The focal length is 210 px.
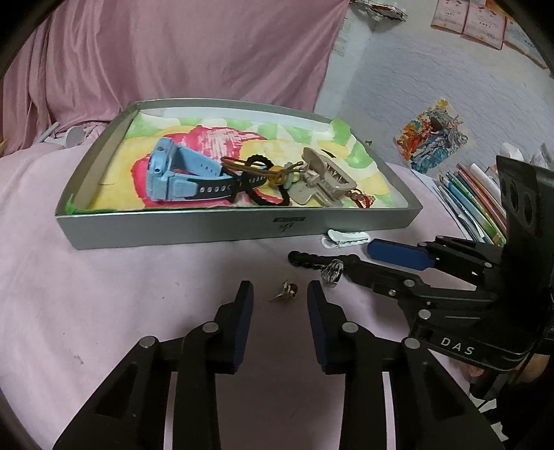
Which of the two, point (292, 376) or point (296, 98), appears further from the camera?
point (296, 98)

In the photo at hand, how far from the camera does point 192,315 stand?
4.32 inches

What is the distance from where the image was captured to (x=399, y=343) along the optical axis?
0.07 metres

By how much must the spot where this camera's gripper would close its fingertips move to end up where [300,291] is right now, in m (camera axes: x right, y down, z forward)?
(0.015, 0.005, 0.011)

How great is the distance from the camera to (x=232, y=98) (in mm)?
968

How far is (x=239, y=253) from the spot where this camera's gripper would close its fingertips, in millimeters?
38

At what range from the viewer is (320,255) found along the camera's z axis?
0.533 ft

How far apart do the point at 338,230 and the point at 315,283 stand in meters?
0.08

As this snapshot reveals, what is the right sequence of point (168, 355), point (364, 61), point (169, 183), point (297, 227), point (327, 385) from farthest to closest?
point (364, 61), point (297, 227), point (169, 183), point (327, 385), point (168, 355)

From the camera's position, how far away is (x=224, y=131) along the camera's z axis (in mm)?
261

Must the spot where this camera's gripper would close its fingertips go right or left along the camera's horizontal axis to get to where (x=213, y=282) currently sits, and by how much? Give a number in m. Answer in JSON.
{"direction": "left", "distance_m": 0.040}

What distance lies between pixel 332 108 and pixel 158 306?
1442 millimetres

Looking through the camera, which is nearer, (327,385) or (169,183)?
(327,385)

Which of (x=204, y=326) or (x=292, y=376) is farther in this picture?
(x=292, y=376)

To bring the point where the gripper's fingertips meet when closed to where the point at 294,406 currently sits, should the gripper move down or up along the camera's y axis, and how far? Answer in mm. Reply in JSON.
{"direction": "down", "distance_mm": 61}

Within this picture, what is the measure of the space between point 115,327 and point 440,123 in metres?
1.07

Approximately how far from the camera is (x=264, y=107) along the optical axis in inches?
12.14

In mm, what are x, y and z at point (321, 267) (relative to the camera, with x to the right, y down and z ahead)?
(32, 25, 156)

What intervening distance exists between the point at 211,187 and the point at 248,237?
0.05 metres

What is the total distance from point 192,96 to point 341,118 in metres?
0.93

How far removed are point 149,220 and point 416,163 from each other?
1.01 m

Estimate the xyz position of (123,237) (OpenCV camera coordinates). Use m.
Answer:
(-0.101, 0.003, 0.112)

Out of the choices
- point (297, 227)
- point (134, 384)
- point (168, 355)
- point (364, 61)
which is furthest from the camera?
point (364, 61)

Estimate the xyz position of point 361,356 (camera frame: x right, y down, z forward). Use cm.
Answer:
(2.9, 4.3, 6.1)

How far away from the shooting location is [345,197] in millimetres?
227

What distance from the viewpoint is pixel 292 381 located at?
0.324ft

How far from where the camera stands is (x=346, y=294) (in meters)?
0.15
